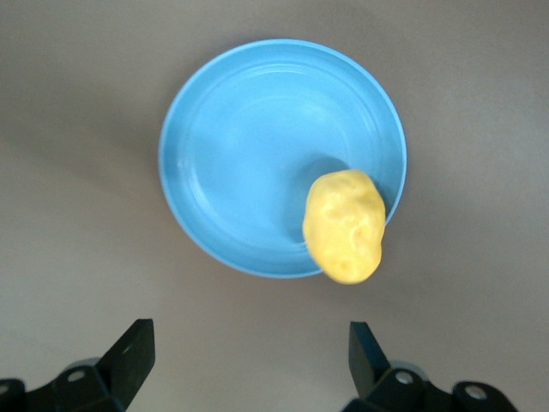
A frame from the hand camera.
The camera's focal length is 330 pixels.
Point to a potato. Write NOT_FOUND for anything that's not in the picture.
[346, 224]
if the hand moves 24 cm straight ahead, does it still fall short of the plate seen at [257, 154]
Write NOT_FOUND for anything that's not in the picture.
no
